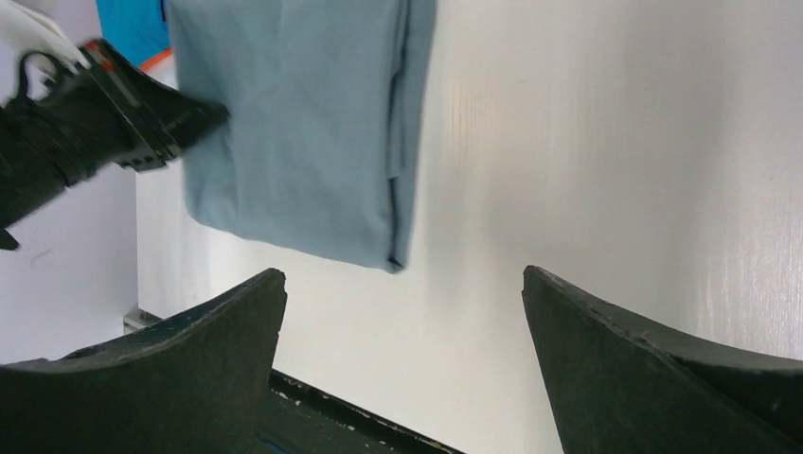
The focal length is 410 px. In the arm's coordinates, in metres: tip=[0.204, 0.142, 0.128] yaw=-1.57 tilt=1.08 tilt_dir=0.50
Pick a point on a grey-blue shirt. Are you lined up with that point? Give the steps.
Grey-blue shirt: at (302, 123)
Where the gripper would land if lowered straight down: (536, 258)
Offset right in the picture ≈ -0.186 m
Offset up in the picture ≈ 0.104 m
Picture right, in the arm's axes = (cos(yaw), sin(yaw)) = (cos(-1.57), sin(-1.57)) = (0.001, -1.000)
Picture up, in the arm's axes = (-sin(yaw), cos(yaw)) = (1.000, 0.001)
Move = offset right · picture right + offset up · picture up = -0.186 · (0.001, -1.000) + 0.104 · (1.000, 0.001) = (0.104, 0.186) m
Target = tip + move = (0.204, 0.142) + (0.104, 0.186) = (0.308, 0.328) m
Distance to move = √(0.104² + 0.186²) = 0.213 m
Lined up (within 0.02 m)? 0.213 ≥ 0.02, so no
